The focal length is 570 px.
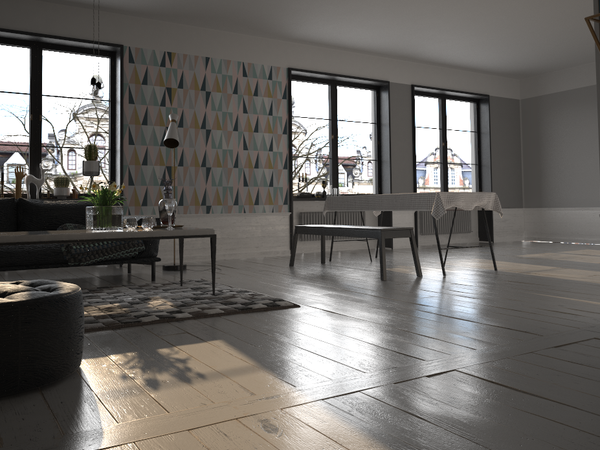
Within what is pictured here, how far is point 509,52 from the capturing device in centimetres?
859

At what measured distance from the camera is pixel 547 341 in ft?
9.00

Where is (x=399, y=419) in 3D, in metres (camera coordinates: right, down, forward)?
(0.30, 0.59, 1.80)

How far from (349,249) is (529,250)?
261cm

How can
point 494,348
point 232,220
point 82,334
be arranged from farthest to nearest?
1. point 232,220
2. point 494,348
3. point 82,334

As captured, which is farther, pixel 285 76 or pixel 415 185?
pixel 415 185

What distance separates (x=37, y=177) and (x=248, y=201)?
101 inches

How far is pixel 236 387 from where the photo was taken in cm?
214

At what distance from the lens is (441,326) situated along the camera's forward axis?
10.3ft

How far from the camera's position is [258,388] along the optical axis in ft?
6.97

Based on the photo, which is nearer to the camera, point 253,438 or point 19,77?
point 253,438

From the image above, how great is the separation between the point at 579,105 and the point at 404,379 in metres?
8.87

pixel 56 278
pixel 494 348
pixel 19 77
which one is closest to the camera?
pixel 494 348

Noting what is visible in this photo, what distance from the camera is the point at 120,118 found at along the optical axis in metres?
6.72

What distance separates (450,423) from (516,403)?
0.32 metres

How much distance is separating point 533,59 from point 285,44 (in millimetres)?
4117

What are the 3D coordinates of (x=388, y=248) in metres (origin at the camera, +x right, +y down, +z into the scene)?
(1.37, 0.37, 8.94)

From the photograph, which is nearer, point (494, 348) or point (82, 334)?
point (82, 334)

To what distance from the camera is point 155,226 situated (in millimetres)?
4501

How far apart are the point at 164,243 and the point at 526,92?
23.7ft

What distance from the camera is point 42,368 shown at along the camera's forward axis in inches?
83.9

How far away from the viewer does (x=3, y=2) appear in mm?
6087

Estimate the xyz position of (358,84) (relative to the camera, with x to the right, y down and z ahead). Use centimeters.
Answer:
(92, -219, 880)
